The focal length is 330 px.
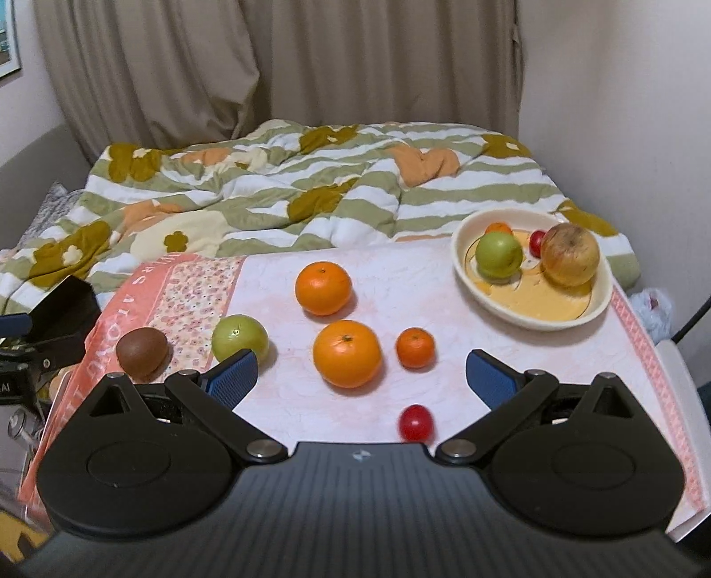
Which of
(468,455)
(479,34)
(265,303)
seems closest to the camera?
(468,455)

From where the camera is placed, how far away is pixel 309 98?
4.293ft

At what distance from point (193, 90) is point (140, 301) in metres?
1.18

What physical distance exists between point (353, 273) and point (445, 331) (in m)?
0.13

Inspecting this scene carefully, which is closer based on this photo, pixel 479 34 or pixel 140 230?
pixel 140 230

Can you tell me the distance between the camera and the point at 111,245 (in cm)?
79.6

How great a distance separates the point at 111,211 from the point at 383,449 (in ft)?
3.89

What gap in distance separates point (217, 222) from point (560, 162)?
1.14 m

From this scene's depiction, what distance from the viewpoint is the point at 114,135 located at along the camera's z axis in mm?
1178

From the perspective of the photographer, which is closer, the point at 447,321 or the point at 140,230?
the point at 447,321

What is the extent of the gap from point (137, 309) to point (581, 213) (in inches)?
31.70

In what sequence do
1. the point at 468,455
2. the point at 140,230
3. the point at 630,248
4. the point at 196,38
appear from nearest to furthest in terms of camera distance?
the point at 468,455 < the point at 630,248 < the point at 140,230 < the point at 196,38

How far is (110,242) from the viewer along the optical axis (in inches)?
31.46

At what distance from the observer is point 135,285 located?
38.6 cm

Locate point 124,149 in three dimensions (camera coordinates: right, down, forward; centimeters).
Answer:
(-86.9, -46.8, 93.5)

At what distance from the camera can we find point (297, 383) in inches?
11.32

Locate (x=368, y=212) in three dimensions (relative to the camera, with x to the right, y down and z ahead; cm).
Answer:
(1.9, -14.2, 73.1)

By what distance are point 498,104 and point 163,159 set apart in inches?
54.80

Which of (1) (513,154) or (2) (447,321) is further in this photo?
(1) (513,154)

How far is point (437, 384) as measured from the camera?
0.28 meters

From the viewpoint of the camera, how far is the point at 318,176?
3.061 feet

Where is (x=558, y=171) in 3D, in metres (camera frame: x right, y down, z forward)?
(0.729, -0.383, 1.018)

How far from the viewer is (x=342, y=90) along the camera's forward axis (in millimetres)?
1282
